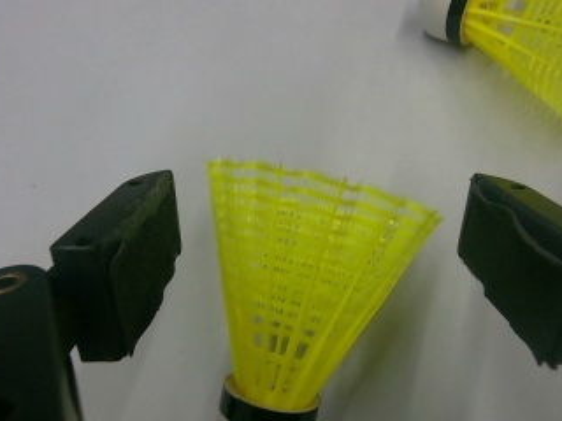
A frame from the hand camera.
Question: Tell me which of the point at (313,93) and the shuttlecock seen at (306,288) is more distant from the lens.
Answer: the point at (313,93)

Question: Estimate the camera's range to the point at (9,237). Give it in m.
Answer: 0.153 metres

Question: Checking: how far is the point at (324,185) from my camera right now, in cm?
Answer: 14.2 centimetres

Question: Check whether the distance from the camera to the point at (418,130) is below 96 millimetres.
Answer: no

